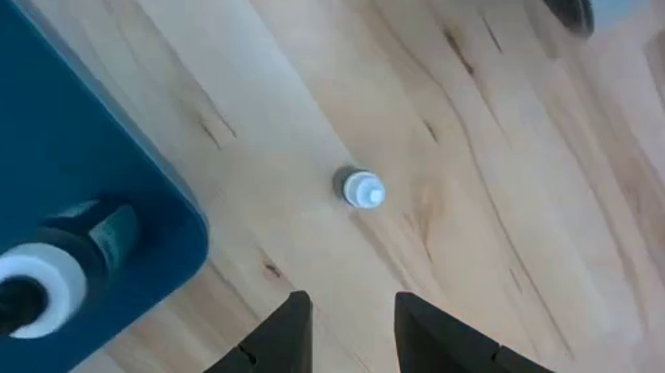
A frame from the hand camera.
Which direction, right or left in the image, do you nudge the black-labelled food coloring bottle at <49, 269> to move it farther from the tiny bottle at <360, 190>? left
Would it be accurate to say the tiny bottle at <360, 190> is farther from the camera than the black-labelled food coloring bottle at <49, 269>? yes
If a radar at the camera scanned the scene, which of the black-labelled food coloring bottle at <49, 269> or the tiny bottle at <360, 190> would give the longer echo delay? the tiny bottle
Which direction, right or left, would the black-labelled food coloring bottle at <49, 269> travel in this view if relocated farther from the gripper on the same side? left
